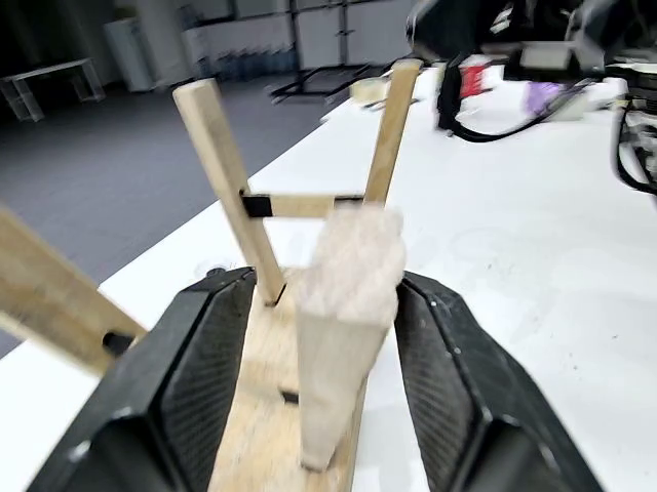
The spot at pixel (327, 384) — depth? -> I'd estimate 10.7 cm.
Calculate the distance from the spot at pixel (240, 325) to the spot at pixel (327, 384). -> Roughly 3.7 cm in a straight line.
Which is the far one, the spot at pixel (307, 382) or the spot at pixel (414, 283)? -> The farther one is the spot at pixel (307, 382).
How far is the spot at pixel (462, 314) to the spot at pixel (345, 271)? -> My estimate is 3.1 cm.
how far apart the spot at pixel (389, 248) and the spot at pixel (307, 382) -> 5.7 cm
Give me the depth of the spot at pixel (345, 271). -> It's roughly 8.4 cm from the lens.
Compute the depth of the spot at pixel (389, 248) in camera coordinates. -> The camera is 8.8 cm from the spot at pixel (389, 248).
